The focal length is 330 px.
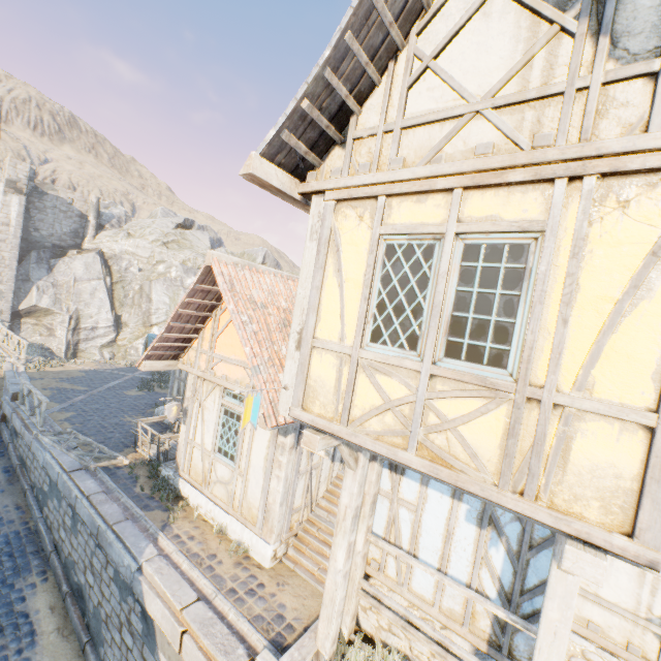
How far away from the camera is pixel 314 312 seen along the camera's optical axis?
429 centimetres

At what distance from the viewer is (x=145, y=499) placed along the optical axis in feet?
28.0

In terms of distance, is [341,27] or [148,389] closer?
[341,27]

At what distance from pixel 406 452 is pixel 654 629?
5.28 metres

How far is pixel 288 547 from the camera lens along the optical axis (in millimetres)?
7355

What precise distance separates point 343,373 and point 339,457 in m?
5.45

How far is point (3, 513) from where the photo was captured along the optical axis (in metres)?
9.92

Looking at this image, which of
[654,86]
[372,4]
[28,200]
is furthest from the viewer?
[28,200]

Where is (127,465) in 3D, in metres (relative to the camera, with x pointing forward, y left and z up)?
(10.00, 6.14, -4.08)

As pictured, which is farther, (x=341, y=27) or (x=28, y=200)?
(x=28, y=200)

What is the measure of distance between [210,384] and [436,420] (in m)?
6.89

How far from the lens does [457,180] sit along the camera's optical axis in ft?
10.9

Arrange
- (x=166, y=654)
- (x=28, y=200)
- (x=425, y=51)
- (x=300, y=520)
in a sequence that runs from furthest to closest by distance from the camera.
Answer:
(x=28, y=200) > (x=300, y=520) > (x=166, y=654) > (x=425, y=51)

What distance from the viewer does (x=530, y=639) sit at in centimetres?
449

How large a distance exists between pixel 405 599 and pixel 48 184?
151ft

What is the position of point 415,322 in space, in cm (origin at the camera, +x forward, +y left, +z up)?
(353, -91, 8)

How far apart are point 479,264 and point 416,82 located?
2.23 metres

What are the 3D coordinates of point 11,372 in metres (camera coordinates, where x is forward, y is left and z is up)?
(16.48, 15.89, -2.09)

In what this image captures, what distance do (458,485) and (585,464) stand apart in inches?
40.7

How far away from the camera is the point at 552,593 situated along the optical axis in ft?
11.6

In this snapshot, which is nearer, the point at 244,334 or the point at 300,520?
the point at 244,334

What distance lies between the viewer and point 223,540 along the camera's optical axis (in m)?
7.52

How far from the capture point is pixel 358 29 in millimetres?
3400
